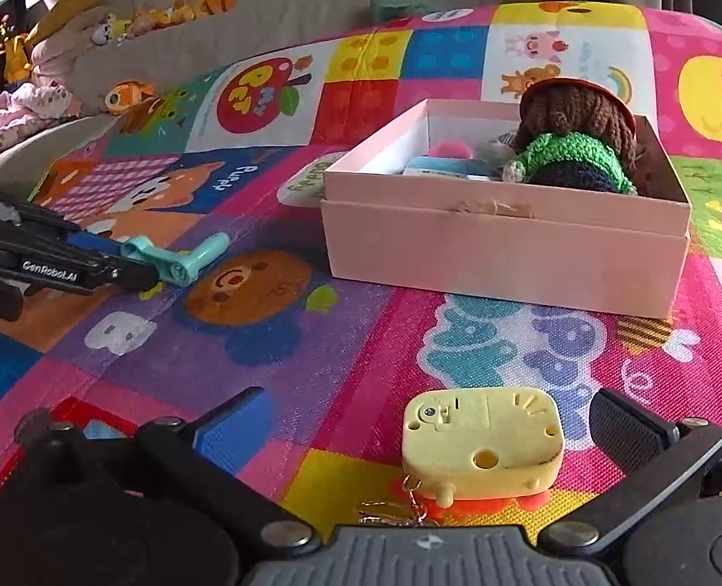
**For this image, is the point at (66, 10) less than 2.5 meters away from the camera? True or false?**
true

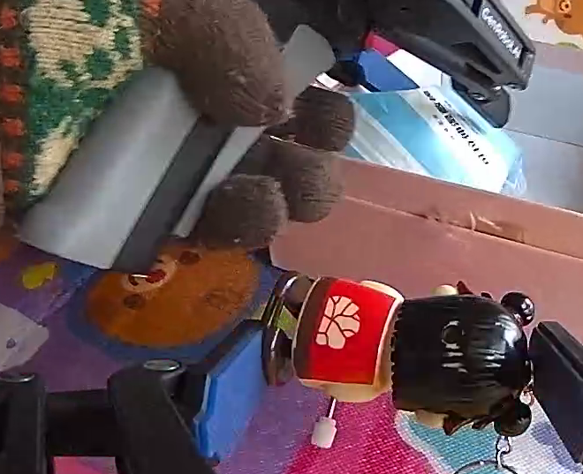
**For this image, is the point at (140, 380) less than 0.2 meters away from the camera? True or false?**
true

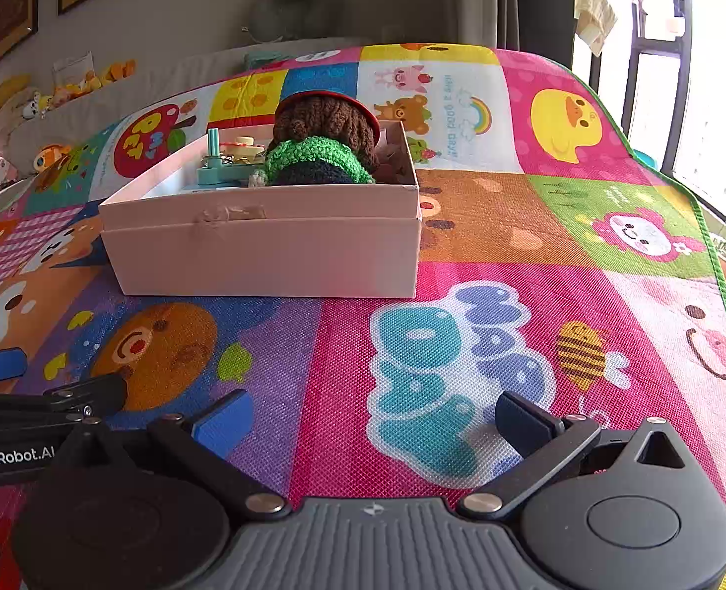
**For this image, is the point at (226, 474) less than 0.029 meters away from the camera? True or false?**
false

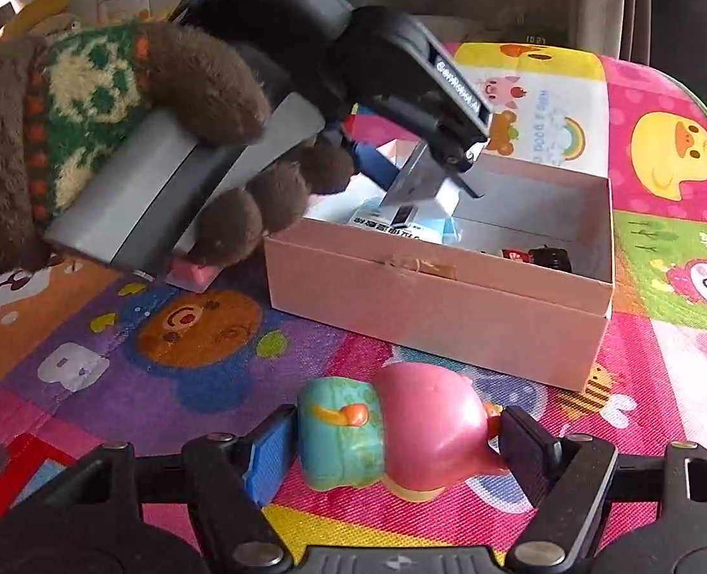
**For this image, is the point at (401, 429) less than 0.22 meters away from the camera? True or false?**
true

